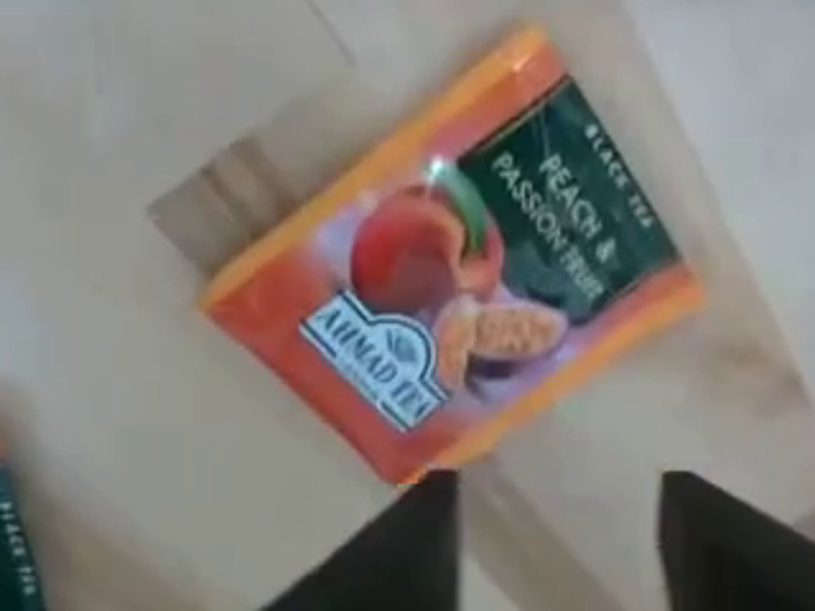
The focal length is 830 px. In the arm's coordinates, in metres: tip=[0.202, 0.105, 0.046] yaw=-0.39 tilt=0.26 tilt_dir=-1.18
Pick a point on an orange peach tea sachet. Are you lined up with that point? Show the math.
Orange peach tea sachet: pixel (457, 258)
Going straight down, the gripper lands at: (480, 293)
Gap right in the picture ≈ -0.004 m
Gap up in the picture ≈ 0.008 m
Picture right, in the arm's axes = (cos(yaw), sin(yaw)) = (cos(-0.39), sin(-0.39)) = (0.925, -0.380)
Picture up, in the arm's axes = (-sin(yaw), cos(yaw)) = (0.380, 0.925)
Move = gap right × picture right + gap up × picture up = -0.004 × (0.925, -0.380) + 0.008 × (0.380, 0.925) = (-0.001, 0.009) m
Target = tip + move = (0.202, 0.105) + (-0.001, 0.009) = (0.201, 0.114) m
Length of the move = √((-0.001)² + 0.009²) = 0.009 m
Lined up (within 0.02 m)? 0.009 < 0.02, so yes
